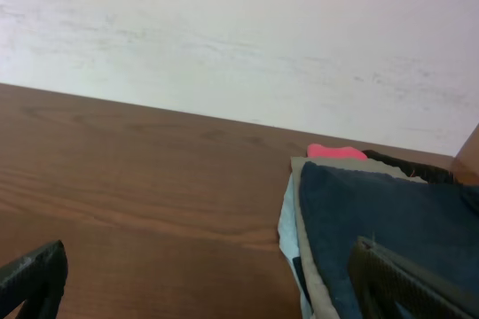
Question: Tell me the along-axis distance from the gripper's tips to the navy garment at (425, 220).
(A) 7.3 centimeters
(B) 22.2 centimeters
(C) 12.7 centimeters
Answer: B

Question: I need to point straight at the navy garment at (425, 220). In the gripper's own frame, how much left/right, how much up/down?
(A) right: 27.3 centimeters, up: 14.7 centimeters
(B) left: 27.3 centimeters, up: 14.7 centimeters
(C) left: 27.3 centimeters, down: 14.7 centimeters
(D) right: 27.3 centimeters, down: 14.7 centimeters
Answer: D

